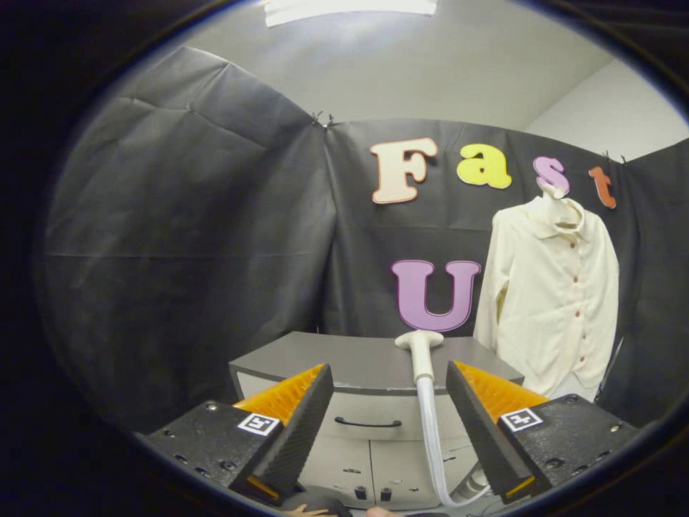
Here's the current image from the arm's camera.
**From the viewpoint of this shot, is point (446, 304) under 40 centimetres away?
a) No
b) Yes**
a) No

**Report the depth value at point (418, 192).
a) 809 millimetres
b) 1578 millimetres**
a) 809 millimetres

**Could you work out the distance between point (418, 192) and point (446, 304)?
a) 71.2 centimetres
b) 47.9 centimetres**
b) 47.9 centimetres

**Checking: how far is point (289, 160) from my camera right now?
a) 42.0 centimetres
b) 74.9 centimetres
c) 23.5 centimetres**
b) 74.9 centimetres

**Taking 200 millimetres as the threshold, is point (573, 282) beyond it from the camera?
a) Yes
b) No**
a) Yes

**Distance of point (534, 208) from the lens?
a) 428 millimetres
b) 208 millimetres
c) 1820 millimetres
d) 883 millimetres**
a) 428 millimetres

